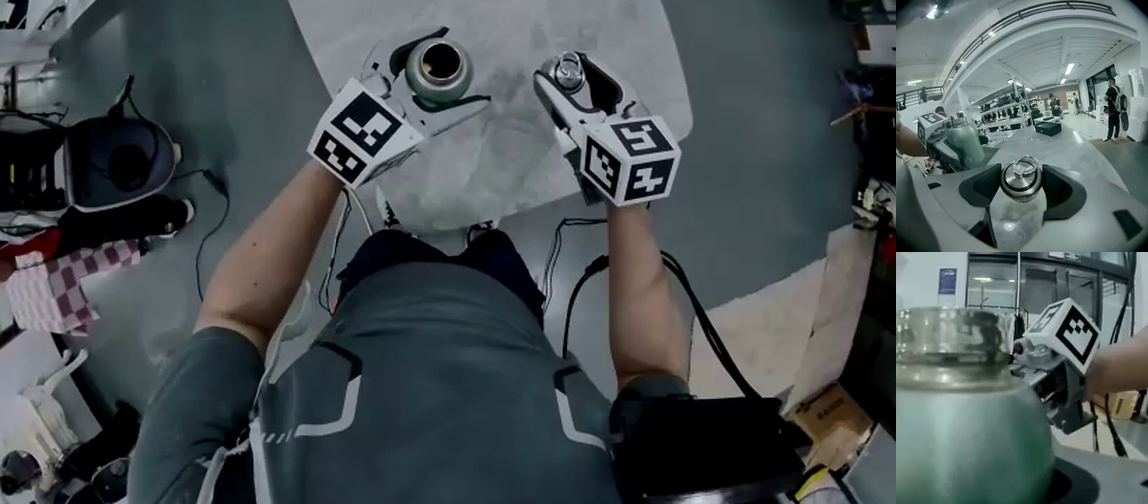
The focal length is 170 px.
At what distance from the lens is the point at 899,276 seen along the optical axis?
7.192 feet

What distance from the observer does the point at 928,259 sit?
2284mm

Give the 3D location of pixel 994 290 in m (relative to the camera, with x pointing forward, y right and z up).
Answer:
(3.036, -0.405, 1.631)

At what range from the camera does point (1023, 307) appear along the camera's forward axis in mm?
3254

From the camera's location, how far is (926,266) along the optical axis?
7.541 feet

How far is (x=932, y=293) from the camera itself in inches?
96.25

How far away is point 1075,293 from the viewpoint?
136.08 inches

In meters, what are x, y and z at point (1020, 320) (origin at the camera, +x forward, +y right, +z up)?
(2.715, 0.017, 0.873)

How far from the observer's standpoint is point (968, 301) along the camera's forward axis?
114.40 inches

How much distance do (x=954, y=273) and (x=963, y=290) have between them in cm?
35.0

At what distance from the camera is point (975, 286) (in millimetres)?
2917

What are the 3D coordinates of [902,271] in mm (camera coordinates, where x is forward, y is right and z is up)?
(2186, -1927, 1936)

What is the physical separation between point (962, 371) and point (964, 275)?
314.8cm

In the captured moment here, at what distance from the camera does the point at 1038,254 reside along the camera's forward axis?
9.934 ft
